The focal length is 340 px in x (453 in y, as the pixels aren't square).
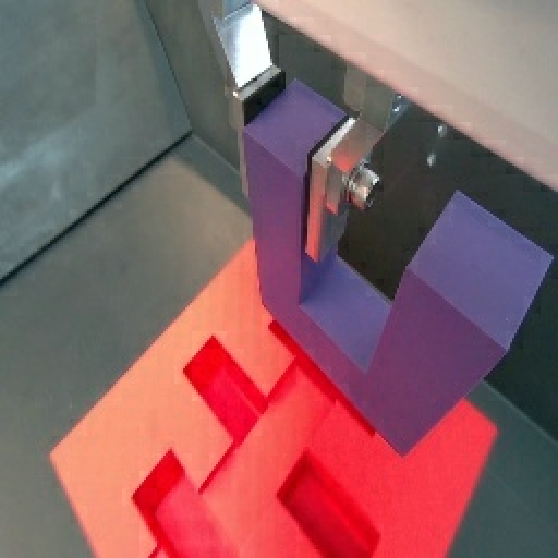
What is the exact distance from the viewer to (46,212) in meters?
0.405

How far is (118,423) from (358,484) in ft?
0.578

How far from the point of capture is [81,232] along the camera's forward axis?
1.370 feet

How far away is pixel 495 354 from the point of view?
0.091 meters

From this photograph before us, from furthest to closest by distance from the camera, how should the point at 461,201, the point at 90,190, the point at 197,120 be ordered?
the point at 197,120, the point at 90,190, the point at 461,201

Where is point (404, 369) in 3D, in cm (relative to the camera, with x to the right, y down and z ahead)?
(5.0, 2.6, 12.9)

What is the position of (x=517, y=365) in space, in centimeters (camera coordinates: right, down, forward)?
(20.6, 5.5, 28.3)

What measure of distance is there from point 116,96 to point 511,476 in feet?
1.740

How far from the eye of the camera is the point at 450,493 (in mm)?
221

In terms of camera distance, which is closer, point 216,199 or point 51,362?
point 51,362

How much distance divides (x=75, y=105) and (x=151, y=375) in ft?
1.017

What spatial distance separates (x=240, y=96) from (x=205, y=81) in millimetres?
341

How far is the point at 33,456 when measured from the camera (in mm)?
297

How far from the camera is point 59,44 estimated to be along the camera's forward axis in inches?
16.47

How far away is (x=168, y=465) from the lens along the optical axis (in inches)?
9.94

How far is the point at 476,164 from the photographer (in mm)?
253

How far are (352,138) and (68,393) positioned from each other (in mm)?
328

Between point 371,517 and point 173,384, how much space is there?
15.9 cm

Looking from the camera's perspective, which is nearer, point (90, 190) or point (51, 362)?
point (51, 362)

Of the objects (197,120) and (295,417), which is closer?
(295,417)

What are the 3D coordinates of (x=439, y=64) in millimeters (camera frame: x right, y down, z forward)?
(33, -32, 67)

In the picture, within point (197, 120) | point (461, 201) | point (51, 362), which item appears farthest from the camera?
point (197, 120)

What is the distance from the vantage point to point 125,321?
35.6 centimetres
